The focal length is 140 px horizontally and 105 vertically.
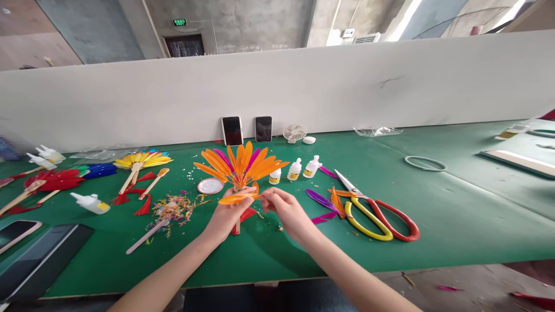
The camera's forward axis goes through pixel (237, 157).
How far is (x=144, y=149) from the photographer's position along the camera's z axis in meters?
0.67

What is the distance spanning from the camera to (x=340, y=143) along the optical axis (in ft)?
2.02

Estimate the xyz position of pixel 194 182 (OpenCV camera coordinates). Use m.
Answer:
(-0.136, 0.105, 0.443)

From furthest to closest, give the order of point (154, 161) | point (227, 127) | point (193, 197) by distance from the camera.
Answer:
point (227, 127)
point (154, 161)
point (193, 197)

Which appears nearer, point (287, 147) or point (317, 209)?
point (317, 209)

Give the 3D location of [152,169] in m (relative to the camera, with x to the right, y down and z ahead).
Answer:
(-0.313, 0.060, 0.522)

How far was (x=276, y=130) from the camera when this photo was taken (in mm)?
705

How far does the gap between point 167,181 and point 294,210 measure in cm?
39.9

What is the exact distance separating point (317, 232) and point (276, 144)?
0.49 m

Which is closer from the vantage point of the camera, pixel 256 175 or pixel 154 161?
pixel 256 175

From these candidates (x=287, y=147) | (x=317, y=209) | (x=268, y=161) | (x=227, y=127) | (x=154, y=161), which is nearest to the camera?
(x=268, y=161)

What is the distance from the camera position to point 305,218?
0.723 feet

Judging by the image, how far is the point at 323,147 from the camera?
23.47 inches

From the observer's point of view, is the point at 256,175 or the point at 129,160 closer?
the point at 256,175

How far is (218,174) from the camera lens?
28.3 cm

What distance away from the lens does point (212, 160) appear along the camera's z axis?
0.902 feet

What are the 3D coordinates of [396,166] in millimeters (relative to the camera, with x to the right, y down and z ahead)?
(519, 39, 455)

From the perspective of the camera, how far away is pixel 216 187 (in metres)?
0.41

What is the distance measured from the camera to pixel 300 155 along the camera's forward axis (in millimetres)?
539

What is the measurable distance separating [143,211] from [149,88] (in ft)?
2.01

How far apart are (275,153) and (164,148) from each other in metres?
0.51

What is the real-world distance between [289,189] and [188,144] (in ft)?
1.77

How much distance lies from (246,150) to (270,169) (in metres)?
0.07
